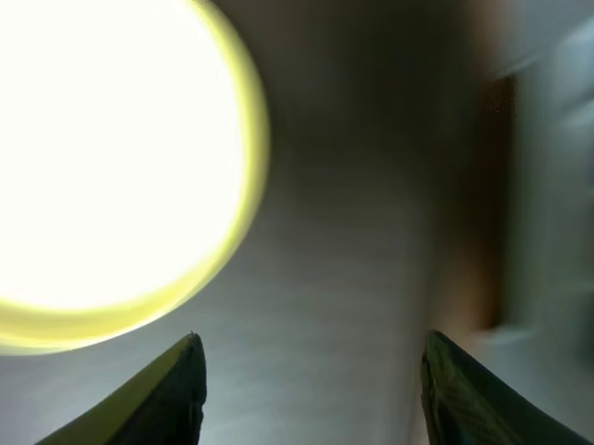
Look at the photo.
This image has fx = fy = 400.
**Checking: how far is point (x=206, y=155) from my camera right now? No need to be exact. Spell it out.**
twenty centimetres

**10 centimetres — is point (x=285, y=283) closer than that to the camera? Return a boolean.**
false

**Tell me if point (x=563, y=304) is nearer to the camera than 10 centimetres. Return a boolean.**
false

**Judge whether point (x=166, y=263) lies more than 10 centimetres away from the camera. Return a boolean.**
true

